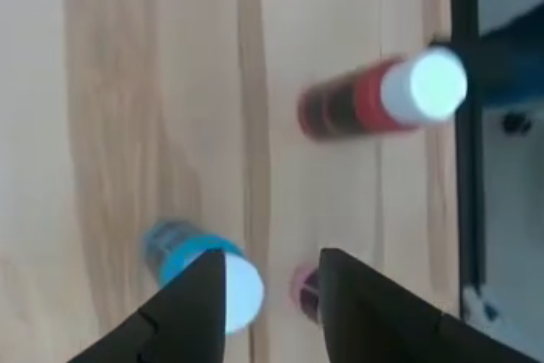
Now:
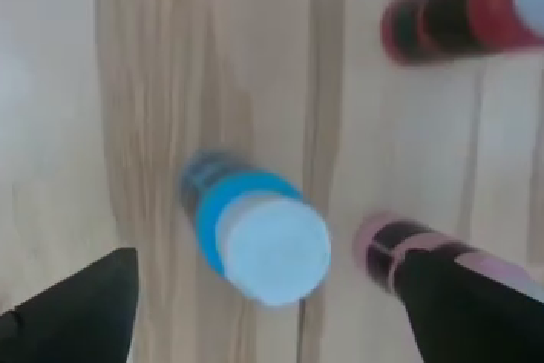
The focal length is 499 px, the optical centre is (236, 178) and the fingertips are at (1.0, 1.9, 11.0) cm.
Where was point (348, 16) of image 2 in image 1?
[271, 103]
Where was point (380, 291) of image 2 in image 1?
[315, 326]
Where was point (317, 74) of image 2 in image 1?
[250, 151]
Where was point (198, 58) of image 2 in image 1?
[154, 145]
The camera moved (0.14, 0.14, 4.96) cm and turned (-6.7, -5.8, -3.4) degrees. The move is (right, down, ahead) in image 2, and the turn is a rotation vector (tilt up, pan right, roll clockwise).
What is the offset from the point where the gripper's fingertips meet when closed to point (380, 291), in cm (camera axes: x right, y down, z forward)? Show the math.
Same point in image 1: (315, 326)
Lens distortion: small
Corrected for the turn = (315, 326) rotated by (6.7, 5.8, 3.4) degrees = (358, 273)
Disparity in x = 358 - 380 = -22 px
Pixels from centre = 358 - 236 = 122 px
Depth = (focal length * move right - pixels from centre * move ahead) / disparity = (499 * 0.14 - 122 * 4.96) / (-22) = (69.86 - 605.12) / (-22) = -535.26 / (-22) = 24.3 cm
Right of the camera = (x - centre x) * depth / focal length = (380 - 236) * 24.3 / 499 = 7.0 cm
Down from the camera = (y - centre y) * depth / focal length = (291 - 178) * 24.3 / 499 = 5.5 cm
From the fingertips = (right, down, depth) - fingertips = (7.0, 5.5, 24.3) - (1.0, 1.9, 11.0) = (6.0, 3.6, 13.3) cm
Between the fingers? no
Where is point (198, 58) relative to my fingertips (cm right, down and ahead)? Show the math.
Same point in image 1: (154, 145)
Lens distortion: small
Corrected for the turn = (154, 145) rotated by (6.7, 5.8, 3.4) degrees = (208, 83)
Disparity in y = 83 - 58 = 25 px
Pixels from centre = 83 - 178 = -95 px
Depth = (focal length * move down - pixels from centre * move ahead) / disparity = (499 * 0.14 - (-95) * 4.96) / 25 = (69.86 - (-471.2)) / 25 = 541.06 / 25 = 21.6 cm
Right of the camera = (x - centre x) * depth / focal length = (198 - 236) * 21.6 / 499 = -1.6 cm
Down from the camera = (y - centre y) * depth / focal length = (58 - 178) * 21.6 / 499 = -5.2 cm
From the fingertips = (right, down, depth) - fingertips = (-1.6, -5.2, 21.6) - (1.0, 1.9, 11.0) = (-2.6, -7.1, 10.6) cm
Between the fingers? no
